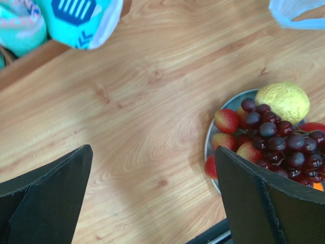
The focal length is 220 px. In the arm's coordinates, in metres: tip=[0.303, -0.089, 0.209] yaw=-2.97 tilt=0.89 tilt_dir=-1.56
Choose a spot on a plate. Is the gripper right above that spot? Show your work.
Plate: pixel (209, 138)
Spot straight below the gripper: (128, 135)
Error right in the picture ≈ 0.131 m
Error up in the picture ≈ -0.003 m
Picture right, in the arm's axes = (cos(yaw), sin(yaw)) = (cos(-2.97), sin(-2.97)) = (-0.985, -0.171)
Picture up, in the arm's axes = (-sin(yaw), cos(yaw)) = (0.171, -0.985)
Move = error right · picture right + error up · picture up = 0.131 · (-0.985, -0.171) + (-0.003) · (0.171, -0.985) = (-0.130, -0.019) m
Goal = tip + move = (0.303, -0.089) + (-0.130, -0.019) = (0.173, -0.108) m
Length of the move = √((-0.130)² + (-0.019)²) = 0.131 m
Lined up (within 0.02 m)? 0.131 ≥ 0.02, so no
